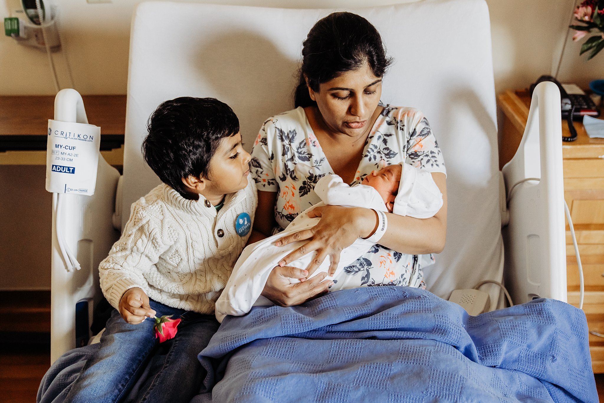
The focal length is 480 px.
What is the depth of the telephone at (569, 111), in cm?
158.0
